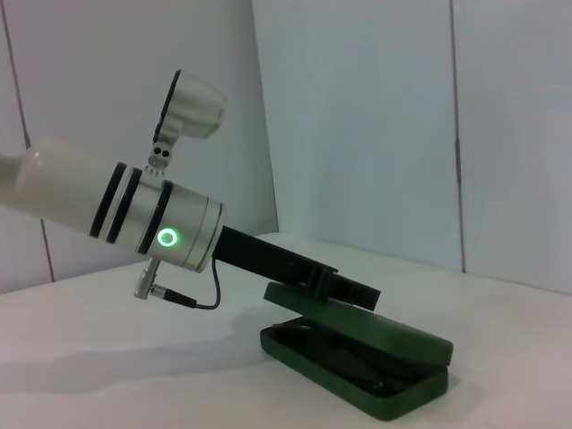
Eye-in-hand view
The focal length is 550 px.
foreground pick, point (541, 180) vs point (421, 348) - Point (421, 348)
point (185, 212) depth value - 362mm
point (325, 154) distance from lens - 808mm
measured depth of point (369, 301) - 412mm
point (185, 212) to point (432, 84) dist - 370mm
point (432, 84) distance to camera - 615mm
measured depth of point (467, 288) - 577mm
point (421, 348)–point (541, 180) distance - 254mm
